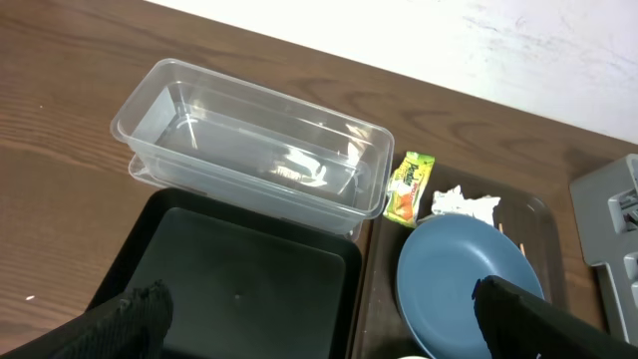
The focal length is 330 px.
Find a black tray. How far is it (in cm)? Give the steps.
Position in the image: (260, 274)
Edge pixels: (116, 256), (350, 327)
Span in the image = √((350 - 116)² + (327 - 256)²) = 245 px
Actual span ≈ 27.6 cm
Depth = focal length × actual span / span in the image = 330 × 27.6 / 245 = 37.2 cm
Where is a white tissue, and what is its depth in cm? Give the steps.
Position in the image: (449, 203)
Edge pixels: (434, 198), (493, 209)
Span in the image = √((493 - 434)² + (209 - 198)²) = 60 px
Actual span ≈ 8.9 cm
Depth = focal length × actual span / span in the image = 330 × 8.9 / 60 = 49.0 cm
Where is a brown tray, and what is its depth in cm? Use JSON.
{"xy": [384, 342], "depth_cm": 39.4}
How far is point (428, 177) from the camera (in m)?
0.497
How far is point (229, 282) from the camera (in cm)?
39.2
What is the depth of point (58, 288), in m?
0.357
